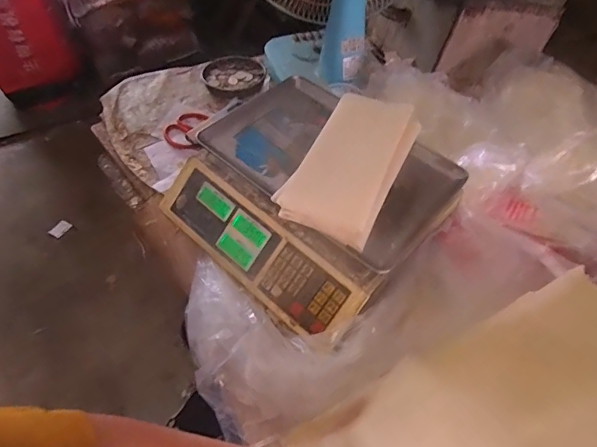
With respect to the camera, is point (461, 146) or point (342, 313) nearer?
point (342, 313)

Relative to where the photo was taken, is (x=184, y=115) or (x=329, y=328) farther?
(x=184, y=115)

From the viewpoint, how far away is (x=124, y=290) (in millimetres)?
1060

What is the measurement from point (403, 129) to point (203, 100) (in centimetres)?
44.3

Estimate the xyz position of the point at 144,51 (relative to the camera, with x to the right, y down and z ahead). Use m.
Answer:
(-0.573, -0.643, 1.535)

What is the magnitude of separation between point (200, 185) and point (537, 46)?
76.1 centimetres

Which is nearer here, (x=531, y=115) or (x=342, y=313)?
(x=342, y=313)

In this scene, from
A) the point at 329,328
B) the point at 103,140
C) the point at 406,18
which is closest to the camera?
the point at 329,328

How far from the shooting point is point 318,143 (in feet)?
1.843

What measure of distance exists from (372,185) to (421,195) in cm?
8.4

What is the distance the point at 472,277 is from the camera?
60.3cm

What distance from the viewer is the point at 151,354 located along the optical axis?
3.142ft

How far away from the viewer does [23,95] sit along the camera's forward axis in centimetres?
143.1

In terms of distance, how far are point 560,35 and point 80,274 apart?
142.5cm

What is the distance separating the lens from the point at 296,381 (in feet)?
1.601

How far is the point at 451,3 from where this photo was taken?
77.5 cm

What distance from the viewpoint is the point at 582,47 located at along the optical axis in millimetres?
1101

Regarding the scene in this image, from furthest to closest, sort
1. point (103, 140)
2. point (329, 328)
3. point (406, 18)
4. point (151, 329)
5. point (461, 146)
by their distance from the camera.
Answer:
point (151, 329)
point (406, 18)
point (103, 140)
point (461, 146)
point (329, 328)

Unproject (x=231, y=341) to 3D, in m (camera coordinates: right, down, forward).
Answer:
(-0.078, 0.137, 0.479)

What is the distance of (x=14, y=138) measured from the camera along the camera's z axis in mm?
1385

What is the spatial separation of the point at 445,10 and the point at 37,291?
1174 mm

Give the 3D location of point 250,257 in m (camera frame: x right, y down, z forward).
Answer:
(-0.066, 0.046, 0.563)

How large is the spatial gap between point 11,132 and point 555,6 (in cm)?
163.0
